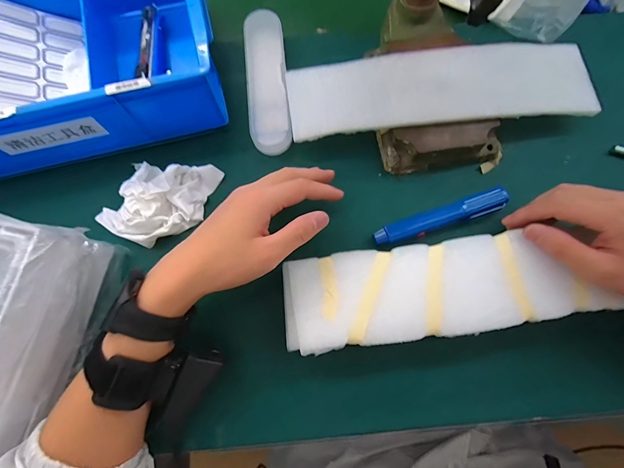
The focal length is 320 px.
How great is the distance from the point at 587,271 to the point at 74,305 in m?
0.441

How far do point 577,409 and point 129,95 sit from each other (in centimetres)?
51.3

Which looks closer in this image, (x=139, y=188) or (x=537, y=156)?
(x=139, y=188)

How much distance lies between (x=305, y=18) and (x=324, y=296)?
0.618 meters

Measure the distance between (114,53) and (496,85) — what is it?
433mm

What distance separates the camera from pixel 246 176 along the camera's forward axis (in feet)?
1.164

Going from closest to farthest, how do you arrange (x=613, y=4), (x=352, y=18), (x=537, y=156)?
1. (x=537, y=156)
2. (x=613, y=4)
3. (x=352, y=18)

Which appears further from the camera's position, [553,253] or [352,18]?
[352,18]

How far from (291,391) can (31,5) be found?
50.8 cm

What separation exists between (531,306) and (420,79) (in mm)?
247

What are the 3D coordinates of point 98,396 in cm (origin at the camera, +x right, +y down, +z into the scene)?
(-15.1, 11.5, 22.7)

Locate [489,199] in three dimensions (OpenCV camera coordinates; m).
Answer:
(0.182, -0.036, 0.329)

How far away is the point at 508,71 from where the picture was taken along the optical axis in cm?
33.1

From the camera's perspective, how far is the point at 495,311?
0.914 feet

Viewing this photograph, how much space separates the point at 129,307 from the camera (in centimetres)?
22.5

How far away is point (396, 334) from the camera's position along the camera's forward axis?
0.274 m

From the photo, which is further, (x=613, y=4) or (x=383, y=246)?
(x=613, y=4)

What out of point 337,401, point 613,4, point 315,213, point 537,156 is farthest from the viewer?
point 613,4

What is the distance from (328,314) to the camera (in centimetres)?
27.5

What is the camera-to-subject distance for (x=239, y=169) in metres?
0.357

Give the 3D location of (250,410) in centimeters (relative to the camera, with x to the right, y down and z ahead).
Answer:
(-5.7, 16.2, 29.4)

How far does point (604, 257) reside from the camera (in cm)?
25.9

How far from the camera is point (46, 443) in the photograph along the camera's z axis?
0.749 feet
